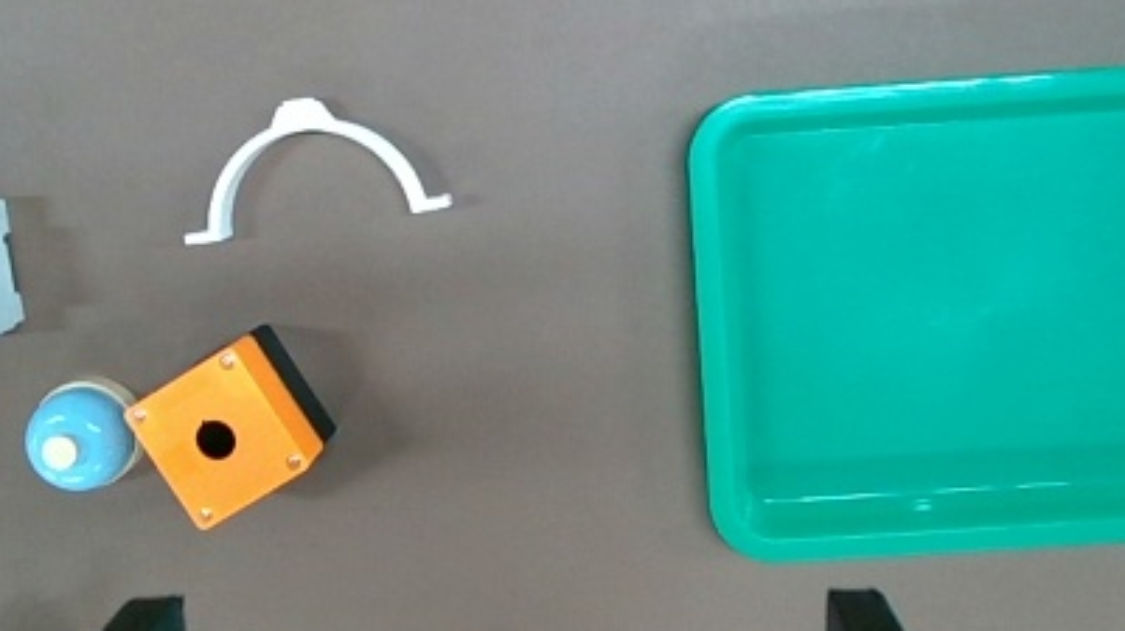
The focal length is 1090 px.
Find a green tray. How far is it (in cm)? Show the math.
Position in the image: (1005, 309)
Opposite edges: (995, 78), (1025, 545)
Span in the image = √((1025 − 995)² + (545 − 78)²) = 468 px
Real span ≈ 25.9 cm
Distance = focal length × real span ÷ span in the image = 1090 × 25.9 ÷ 468 = 60.3 cm
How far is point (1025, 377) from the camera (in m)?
0.617
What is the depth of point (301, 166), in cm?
61.8
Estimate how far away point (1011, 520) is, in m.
0.604
